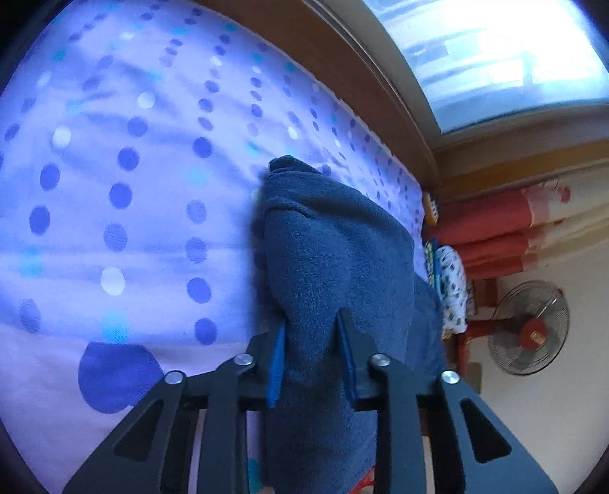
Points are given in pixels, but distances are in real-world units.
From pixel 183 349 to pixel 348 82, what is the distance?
330 millimetres

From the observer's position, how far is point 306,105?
0.678 feet

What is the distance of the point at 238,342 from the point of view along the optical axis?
112 millimetres

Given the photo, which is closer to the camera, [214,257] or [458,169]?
[214,257]

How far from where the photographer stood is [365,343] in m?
0.090

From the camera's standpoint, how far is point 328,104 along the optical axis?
0.791 ft

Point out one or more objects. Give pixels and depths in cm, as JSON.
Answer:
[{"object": "dotted bedsheet", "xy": [114, 171], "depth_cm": 7.4}]

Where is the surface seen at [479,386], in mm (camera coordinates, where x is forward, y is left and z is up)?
(827, -898, -678)

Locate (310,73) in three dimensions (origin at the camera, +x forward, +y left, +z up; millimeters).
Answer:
(218, -4, 221)

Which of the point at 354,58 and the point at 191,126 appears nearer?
the point at 191,126

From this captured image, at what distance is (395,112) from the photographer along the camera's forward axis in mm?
297

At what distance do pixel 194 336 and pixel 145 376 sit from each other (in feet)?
0.102

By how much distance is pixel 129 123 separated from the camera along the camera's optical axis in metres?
0.078

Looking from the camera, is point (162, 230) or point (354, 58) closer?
point (162, 230)

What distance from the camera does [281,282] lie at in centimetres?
11.6

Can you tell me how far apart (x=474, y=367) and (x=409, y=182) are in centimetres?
106.4

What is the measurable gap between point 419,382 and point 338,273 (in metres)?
0.071

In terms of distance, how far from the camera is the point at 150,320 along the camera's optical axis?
7.9cm
